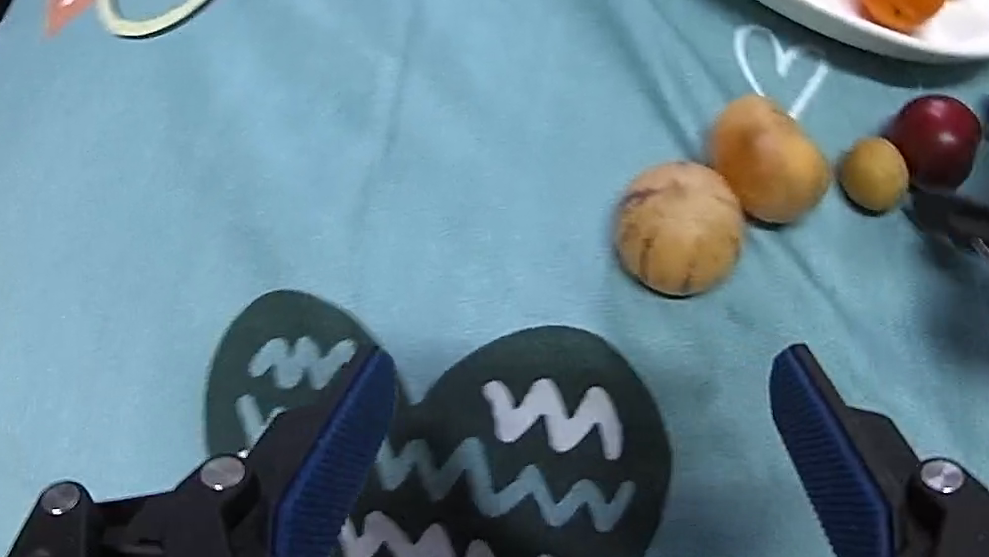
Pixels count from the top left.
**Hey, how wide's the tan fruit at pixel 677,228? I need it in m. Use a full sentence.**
The true width of the tan fruit at pixel 677,228 is 0.039 m.

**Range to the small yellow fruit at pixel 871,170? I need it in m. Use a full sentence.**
The depth at the small yellow fruit at pixel 871,170 is 0.208 m.

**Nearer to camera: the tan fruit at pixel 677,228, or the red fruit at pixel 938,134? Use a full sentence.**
Comparing the tan fruit at pixel 677,228 and the red fruit at pixel 938,134, the smaller distance from the camera belongs to the tan fruit.

